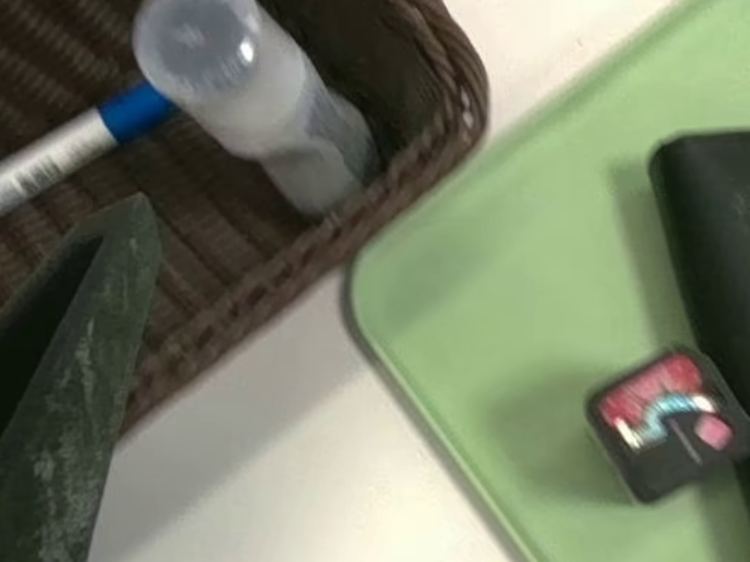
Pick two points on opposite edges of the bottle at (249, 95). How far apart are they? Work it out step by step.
Actual size ≈ 3.9 cm
Edges: (210, 135), (299, 46)
Size in pixels = √((299 − 210)² + (135 − 46)²) = 126 px
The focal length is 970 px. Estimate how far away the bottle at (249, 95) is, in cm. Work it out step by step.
Distance from the camera = focal length × actual size / size in pixels = 970 × 3.9 / 126 = 30.0 cm
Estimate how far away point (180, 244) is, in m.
0.431
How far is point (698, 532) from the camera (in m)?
0.377
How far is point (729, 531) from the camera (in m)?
0.375
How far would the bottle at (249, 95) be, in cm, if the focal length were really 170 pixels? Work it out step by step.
Distance from the camera = focal length × actual size / size in pixels = 170 × 3.9 / 126 = 5.3 cm
